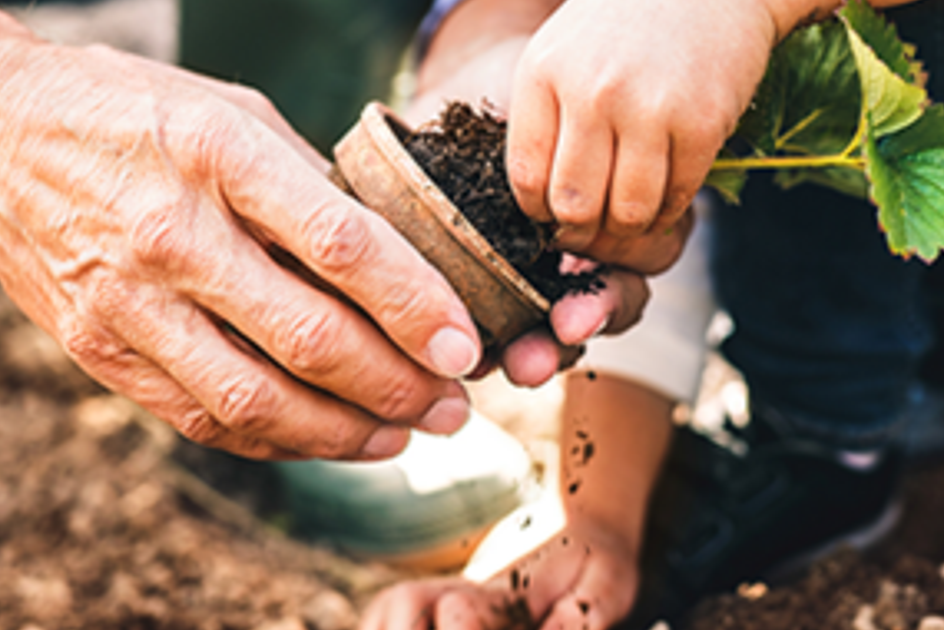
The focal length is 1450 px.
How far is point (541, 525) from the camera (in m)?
0.412
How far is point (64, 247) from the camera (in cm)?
37.6
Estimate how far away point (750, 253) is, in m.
0.507
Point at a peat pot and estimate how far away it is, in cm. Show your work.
Pixel: (435, 227)
Opposite edges: (349, 130), (528, 329)
Apparent span = √((528 - 349)² + (329 - 130)²) = 268 px
True span ≈ 6.7 cm
Depth = focal length × true span / apparent span = 1450 × 6.7 / 268 = 36.2 cm
